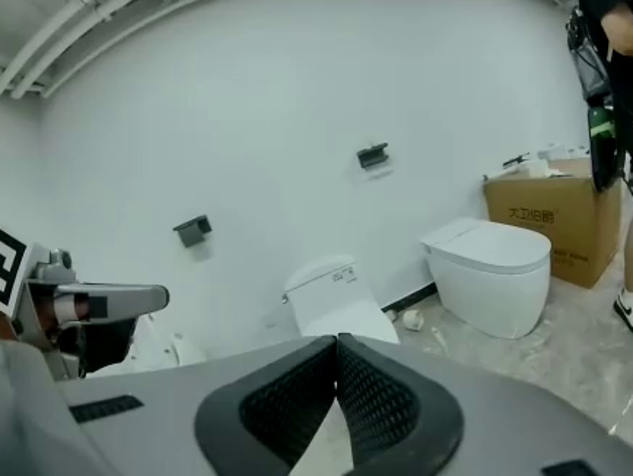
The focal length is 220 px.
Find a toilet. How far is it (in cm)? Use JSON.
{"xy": [334, 295], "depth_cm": 103.0}
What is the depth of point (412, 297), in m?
1.480
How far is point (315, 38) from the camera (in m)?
1.096
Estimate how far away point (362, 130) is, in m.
1.243
